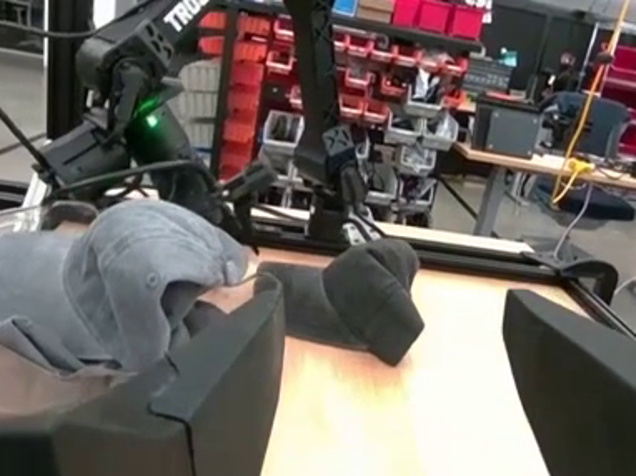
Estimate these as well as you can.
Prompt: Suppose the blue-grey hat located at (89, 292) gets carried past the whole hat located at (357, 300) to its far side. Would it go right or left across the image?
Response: right

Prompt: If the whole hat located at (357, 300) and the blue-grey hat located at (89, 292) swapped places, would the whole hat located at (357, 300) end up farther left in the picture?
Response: yes

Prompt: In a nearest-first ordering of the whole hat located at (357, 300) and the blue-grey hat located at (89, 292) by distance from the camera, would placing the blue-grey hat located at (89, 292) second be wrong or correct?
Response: wrong

